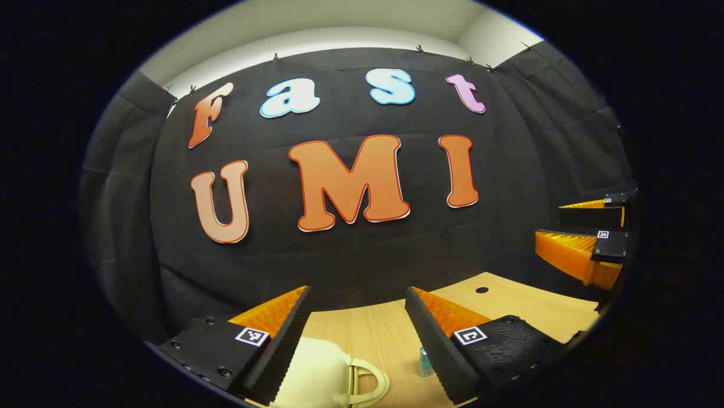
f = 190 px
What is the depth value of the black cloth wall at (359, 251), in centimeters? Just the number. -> 67.0
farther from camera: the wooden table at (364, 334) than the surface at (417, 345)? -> yes
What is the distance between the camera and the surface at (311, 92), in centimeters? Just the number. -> 61.5
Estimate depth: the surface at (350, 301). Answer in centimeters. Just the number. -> 67.7
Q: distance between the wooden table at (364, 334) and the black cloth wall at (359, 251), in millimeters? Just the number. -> 347
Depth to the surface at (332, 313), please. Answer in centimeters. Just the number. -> 64.9
